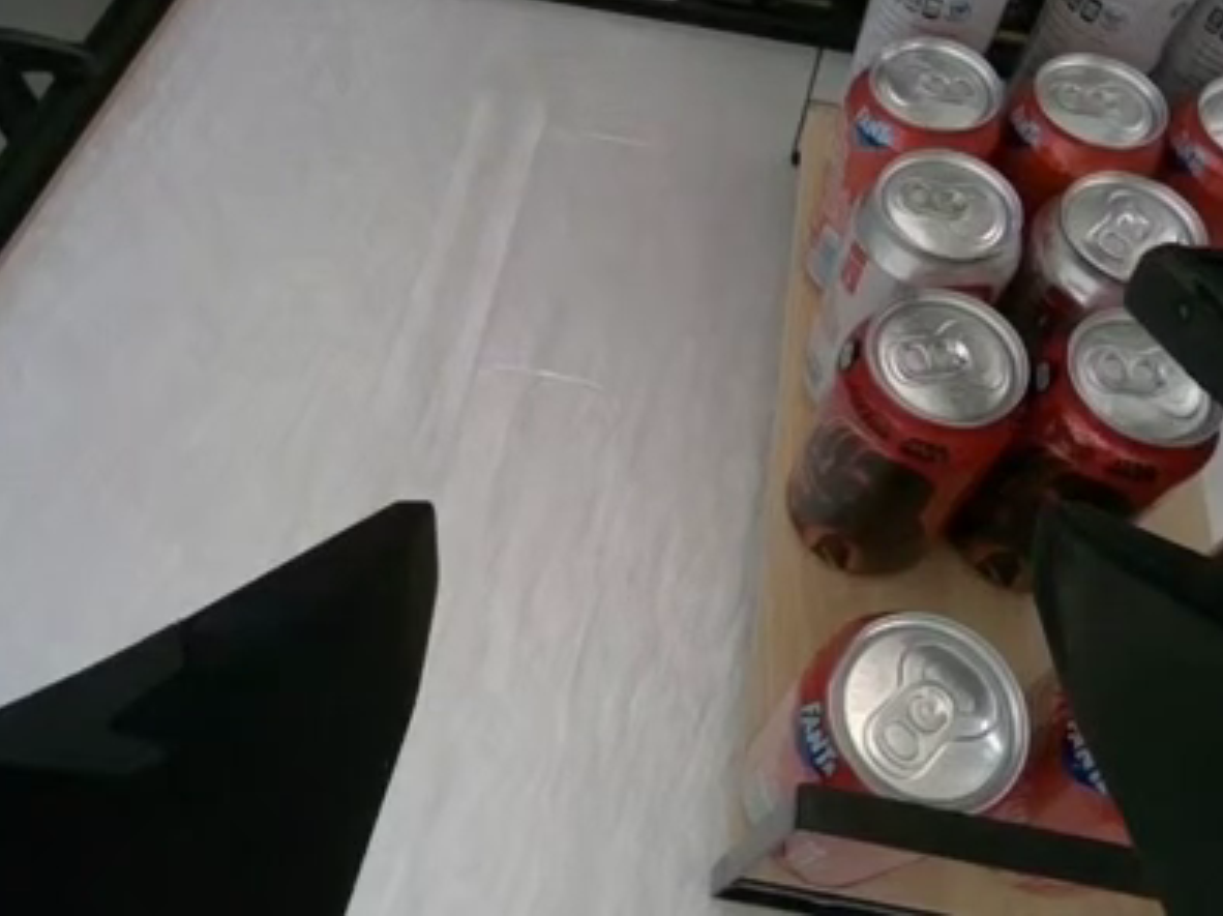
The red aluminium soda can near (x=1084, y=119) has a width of 67 mm.
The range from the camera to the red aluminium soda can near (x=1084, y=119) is 403 mm.
